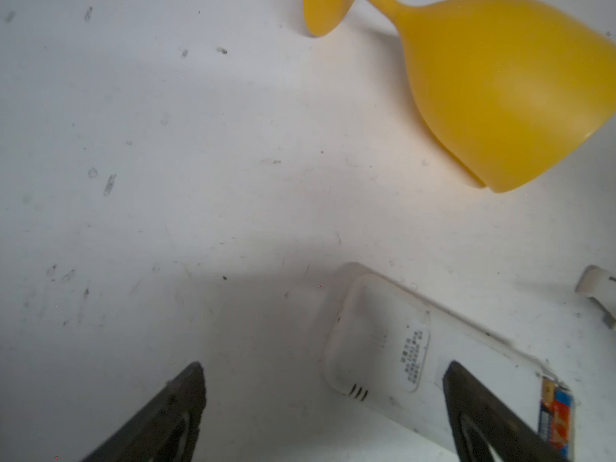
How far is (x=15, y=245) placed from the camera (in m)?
0.129

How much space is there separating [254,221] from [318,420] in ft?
0.321

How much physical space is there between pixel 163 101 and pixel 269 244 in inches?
4.18

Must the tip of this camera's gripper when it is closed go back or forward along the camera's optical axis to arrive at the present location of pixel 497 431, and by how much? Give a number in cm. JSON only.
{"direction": "back", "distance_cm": 3.0}

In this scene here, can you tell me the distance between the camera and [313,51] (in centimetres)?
18.9

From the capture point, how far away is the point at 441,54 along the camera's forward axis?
135mm

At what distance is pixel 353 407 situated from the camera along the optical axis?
0.417ft

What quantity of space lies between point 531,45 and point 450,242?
100 millimetres

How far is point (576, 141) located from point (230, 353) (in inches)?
7.33

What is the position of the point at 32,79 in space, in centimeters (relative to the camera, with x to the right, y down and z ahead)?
(-15.6, -8.1, 15.5)

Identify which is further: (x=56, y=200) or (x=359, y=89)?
(x=359, y=89)

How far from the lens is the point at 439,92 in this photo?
141 millimetres

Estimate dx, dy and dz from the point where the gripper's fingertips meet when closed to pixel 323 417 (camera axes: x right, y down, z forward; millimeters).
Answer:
(3, 34, 29)

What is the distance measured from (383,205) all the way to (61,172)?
177 mm

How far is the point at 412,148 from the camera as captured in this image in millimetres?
175

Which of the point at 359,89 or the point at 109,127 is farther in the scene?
the point at 359,89

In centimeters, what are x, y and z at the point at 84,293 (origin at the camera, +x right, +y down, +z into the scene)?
(-10.3, 2.7, 12.7)

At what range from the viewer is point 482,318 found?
146 millimetres

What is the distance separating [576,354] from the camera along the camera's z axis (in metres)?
0.148

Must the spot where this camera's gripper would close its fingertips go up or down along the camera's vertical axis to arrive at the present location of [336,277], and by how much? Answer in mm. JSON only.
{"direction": "up", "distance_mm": 25}

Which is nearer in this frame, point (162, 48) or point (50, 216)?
point (50, 216)

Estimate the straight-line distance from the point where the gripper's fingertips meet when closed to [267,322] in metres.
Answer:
0.046

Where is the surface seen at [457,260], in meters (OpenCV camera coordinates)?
(0.092, 0.017, 0.155)

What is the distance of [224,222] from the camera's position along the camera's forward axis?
0.145 metres

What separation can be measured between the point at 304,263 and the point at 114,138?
0.125 m
